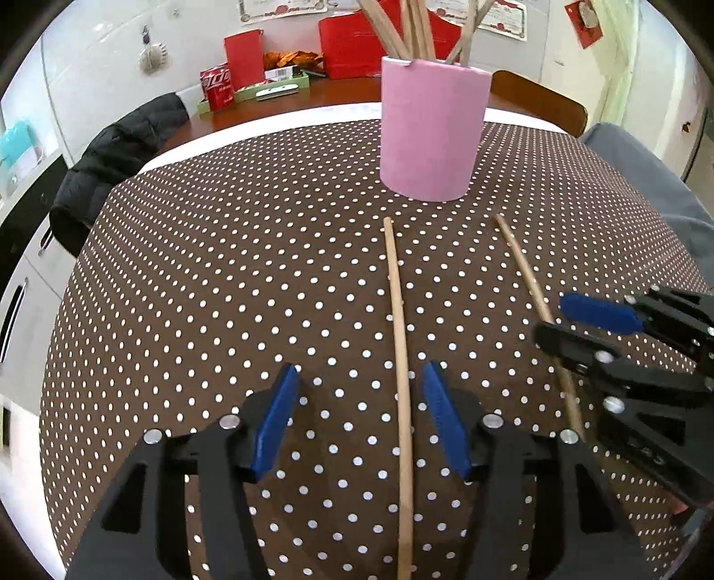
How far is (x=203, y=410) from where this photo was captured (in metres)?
0.113

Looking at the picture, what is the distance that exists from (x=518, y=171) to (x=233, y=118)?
1.555 feet

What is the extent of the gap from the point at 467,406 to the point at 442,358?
0.153 ft

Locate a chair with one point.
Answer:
(116, 152)

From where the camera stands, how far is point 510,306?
14.5 centimetres

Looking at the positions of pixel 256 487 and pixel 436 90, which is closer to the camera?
pixel 256 487

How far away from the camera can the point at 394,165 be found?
0.193 m

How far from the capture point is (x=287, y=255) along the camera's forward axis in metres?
0.170

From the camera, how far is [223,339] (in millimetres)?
136

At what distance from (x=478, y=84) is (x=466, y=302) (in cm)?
14.2

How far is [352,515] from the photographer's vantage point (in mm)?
88

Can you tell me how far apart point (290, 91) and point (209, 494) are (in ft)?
2.232

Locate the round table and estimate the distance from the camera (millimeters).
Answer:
(201,250), 175 millimeters

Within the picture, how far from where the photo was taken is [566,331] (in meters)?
0.108

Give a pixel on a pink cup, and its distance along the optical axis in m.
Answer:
[431, 134], 0.157 m

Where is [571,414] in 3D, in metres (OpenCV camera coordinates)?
(0.113, 0.062, 0.103)

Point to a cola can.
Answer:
[217,85]

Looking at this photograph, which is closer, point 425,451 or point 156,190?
point 425,451

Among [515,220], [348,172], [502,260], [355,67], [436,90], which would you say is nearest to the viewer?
[436,90]

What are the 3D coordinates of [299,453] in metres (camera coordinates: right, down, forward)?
(-0.026, 0.068, 0.105)

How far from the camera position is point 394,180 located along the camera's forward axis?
203mm

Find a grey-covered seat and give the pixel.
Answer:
[643,165]
